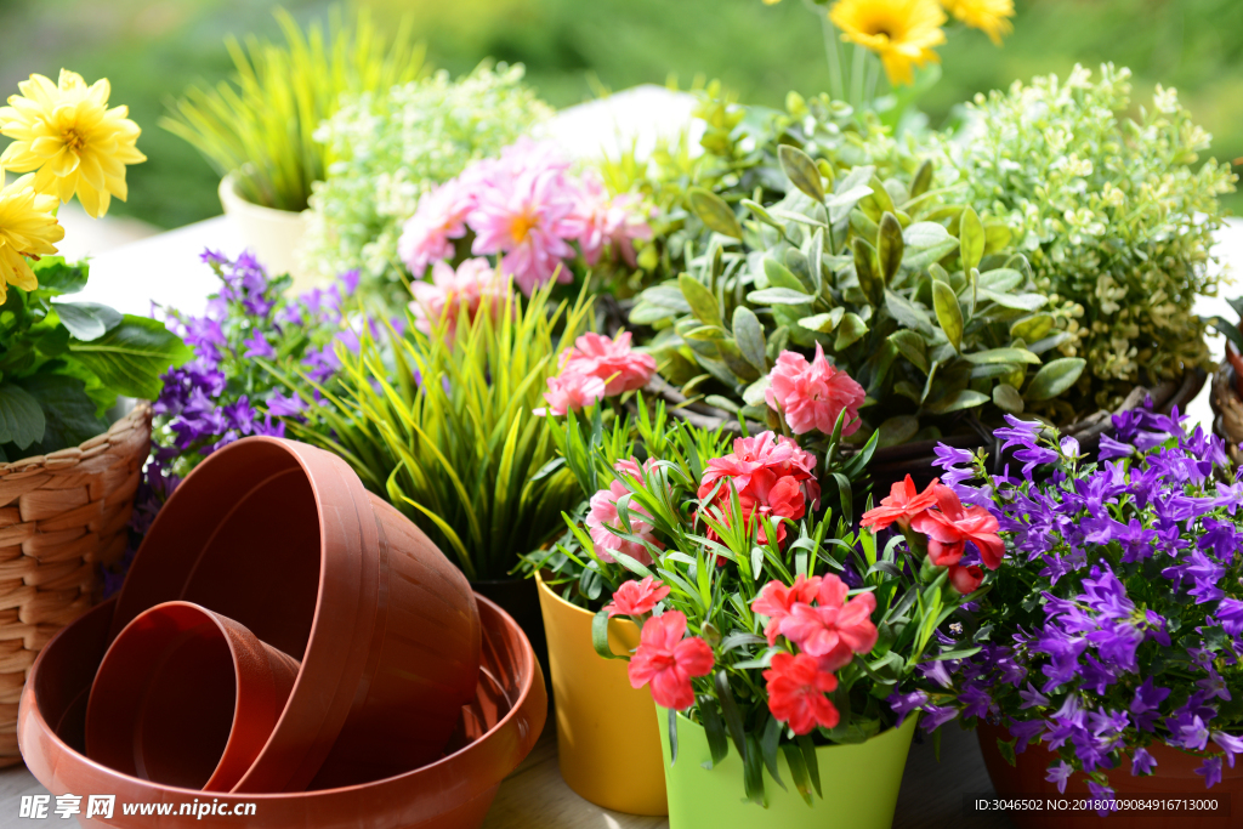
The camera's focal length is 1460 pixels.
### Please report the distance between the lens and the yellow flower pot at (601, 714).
Roughly 0.672 meters from the viewpoint.

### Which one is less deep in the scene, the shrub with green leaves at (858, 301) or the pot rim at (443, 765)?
That would be the pot rim.

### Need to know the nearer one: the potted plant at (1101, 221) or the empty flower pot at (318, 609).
Going with the empty flower pot.

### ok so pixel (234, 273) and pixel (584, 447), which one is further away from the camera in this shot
That would be pixel (234, 273).

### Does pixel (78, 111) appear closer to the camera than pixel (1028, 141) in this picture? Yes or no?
Yes.

